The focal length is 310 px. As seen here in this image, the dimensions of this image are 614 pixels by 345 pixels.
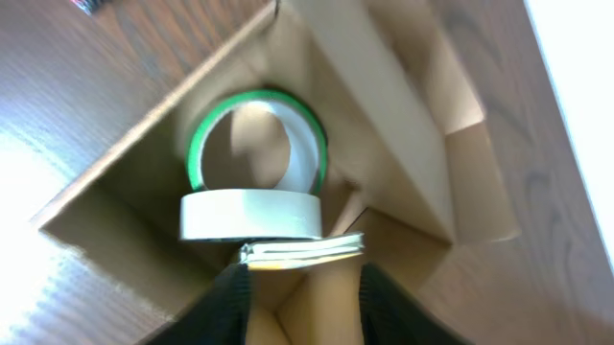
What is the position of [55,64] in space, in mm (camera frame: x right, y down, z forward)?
(-149, -64, 185)

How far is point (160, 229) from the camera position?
22.2 cm

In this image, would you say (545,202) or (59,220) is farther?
(545,202)

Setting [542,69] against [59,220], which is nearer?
[59,220]

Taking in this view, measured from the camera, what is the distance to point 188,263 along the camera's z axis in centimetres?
21.8

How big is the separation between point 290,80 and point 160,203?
4.94 inches

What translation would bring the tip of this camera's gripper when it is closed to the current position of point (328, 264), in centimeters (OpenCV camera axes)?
(2.1, 4.6, 17.7)

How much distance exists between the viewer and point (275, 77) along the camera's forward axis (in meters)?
0.21

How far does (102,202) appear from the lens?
0.19 m

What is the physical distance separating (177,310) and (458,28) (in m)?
0.34

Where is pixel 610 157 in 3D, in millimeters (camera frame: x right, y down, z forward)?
(397, -17, 400)

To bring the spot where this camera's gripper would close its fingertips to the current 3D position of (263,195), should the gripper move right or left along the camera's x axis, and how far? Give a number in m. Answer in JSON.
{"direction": "left", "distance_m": 0.022}

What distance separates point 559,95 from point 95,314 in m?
0.54

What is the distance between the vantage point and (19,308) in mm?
200

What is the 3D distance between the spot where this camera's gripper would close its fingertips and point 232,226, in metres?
0.08

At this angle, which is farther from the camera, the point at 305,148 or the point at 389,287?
the point at 305,148

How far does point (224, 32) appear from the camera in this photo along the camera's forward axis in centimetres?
22.0

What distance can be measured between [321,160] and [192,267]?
117 millimetres

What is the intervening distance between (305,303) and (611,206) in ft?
1.64

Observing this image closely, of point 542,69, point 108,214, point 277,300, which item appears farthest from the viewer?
point 542,69

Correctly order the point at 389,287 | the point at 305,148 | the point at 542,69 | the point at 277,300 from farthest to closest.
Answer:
1. the point at 542,69
2. the point at 277,300
3. the point at 305,148
4. the point at 389,287

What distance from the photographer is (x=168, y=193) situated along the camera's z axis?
221 mm

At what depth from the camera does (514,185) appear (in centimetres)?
39.1

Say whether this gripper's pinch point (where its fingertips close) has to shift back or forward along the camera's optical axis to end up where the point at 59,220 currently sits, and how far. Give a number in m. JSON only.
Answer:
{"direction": "forward", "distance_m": 0.036}

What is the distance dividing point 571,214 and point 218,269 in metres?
0.52

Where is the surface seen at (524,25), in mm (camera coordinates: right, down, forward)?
(246, -163, 345)

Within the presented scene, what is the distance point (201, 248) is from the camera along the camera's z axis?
238mm
